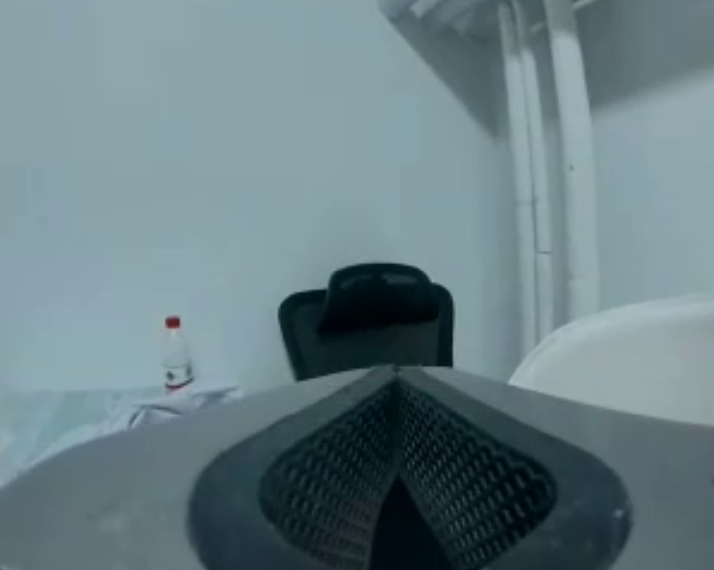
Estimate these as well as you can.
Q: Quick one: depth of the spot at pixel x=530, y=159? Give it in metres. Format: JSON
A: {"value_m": 0.949}
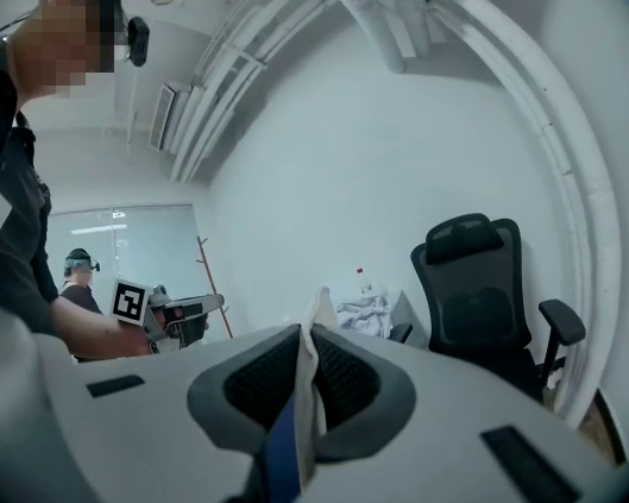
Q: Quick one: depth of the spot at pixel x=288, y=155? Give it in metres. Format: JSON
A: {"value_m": 1.268}
